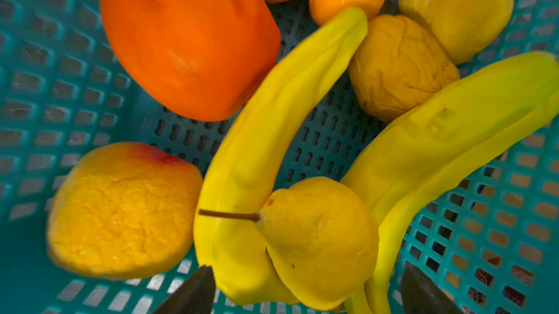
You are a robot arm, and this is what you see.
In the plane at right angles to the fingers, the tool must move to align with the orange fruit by 0.04 m to the left and 0.08 m up.
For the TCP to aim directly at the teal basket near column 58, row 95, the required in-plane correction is 0.11 m to the left and 0.06 m up.
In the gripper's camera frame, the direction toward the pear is up.
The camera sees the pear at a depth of 0.09 m.
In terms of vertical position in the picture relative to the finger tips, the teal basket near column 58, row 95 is further up.
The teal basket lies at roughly 0.10 m from the camera.
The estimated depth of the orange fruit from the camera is 0.09 m.
